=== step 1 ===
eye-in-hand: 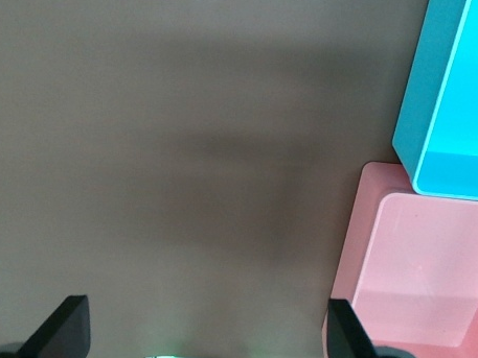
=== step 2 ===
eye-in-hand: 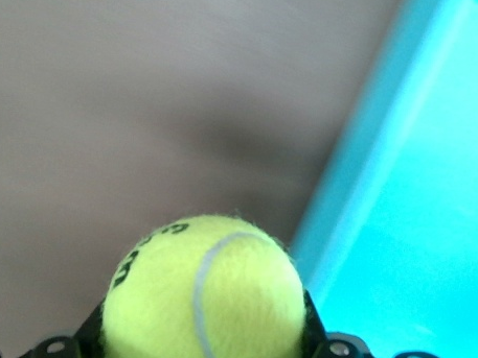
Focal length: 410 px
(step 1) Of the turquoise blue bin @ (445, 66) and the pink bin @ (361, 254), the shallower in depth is the turquoise blue bin.
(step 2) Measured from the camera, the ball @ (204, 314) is 0.11 meters away.
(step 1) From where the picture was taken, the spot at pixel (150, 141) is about 0.50 meters away.
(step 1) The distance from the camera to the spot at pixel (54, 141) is 0.50 meters.
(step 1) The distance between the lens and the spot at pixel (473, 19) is 0.43 meters.
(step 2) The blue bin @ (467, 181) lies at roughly 0.32 meters from the camera.
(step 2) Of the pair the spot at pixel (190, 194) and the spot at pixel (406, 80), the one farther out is the spot at pixel (190, 194).
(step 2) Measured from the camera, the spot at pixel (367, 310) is 0.36 meters away.
